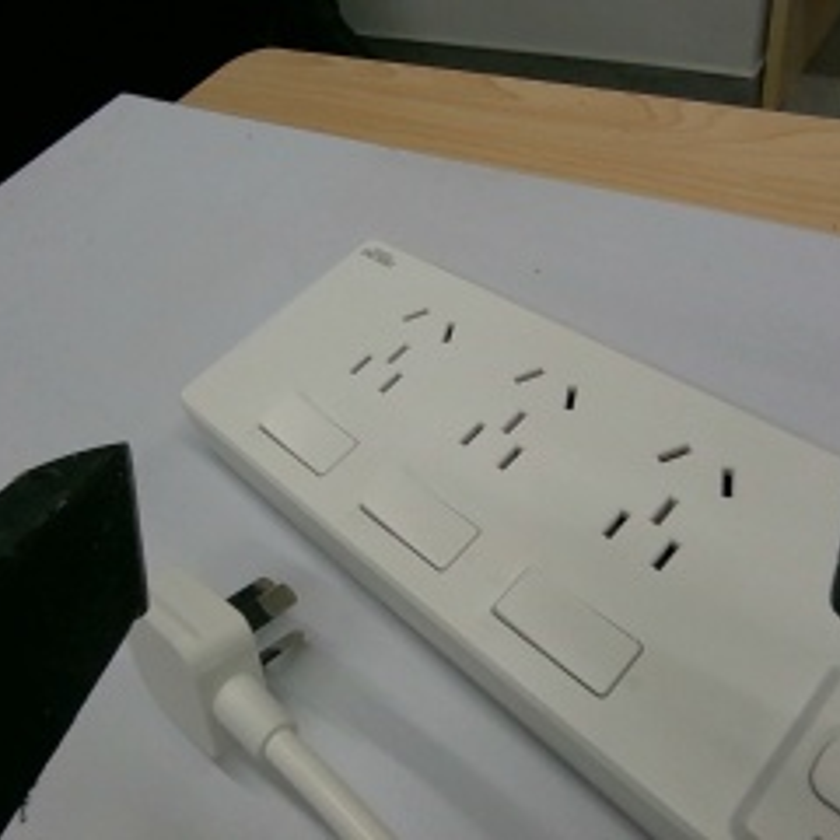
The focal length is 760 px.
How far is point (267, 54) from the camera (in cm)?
48.1
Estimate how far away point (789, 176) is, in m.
0.297
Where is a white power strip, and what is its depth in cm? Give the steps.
Location: (586, 519)
Edges: (508, 705), (755, 419)
Apparent span = √((755 - 508)² + (705 - 419)²) = 378 px
Actual span ≈ 8.7 cm
Depth = focal length · actual span / apparent span = 760 · 8.7 / 378 = 17.5 cm
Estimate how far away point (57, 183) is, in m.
0.389
